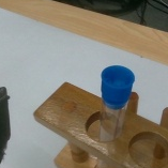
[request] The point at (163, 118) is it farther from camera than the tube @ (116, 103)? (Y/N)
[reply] Y.
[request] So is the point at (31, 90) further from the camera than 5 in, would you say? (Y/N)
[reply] Y.
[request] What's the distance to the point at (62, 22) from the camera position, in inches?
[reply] Around 17.1 in.
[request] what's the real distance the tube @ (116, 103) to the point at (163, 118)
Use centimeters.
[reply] Around 5.6 cm.
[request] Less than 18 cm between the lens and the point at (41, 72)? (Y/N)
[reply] N.
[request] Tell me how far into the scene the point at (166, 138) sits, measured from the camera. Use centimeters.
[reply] Around 13.0 cm.
